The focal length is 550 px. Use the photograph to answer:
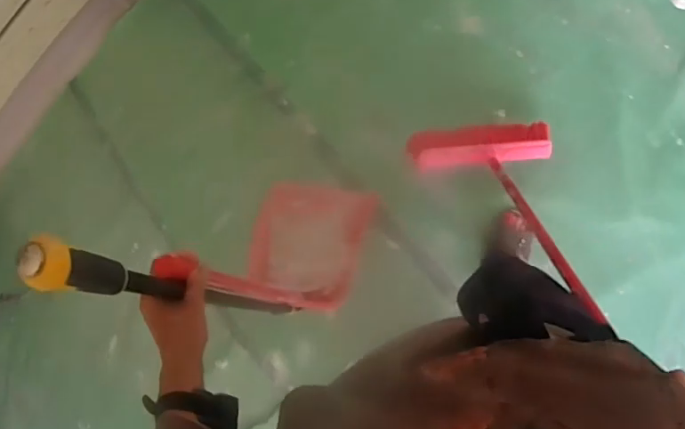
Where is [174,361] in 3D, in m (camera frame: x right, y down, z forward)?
(-0.171, 0.146, 0.519)

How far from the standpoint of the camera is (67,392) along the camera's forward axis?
1.572 m

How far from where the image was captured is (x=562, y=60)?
1294mm

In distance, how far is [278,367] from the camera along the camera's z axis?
1.421 meters

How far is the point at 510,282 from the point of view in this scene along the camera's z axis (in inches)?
14.31

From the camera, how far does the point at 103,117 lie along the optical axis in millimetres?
1558

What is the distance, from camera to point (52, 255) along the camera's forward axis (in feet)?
1.047

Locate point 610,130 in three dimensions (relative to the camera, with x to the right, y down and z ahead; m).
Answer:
(0.670, -0.213, 1.251)

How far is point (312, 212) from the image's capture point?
1217mm

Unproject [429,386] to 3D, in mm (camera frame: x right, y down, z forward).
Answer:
(49, 100, 303)

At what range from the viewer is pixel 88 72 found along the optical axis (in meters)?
1.586

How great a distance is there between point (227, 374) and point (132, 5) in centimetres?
113.8

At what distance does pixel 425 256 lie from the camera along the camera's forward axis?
1342 mm

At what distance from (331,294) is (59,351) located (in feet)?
3.430
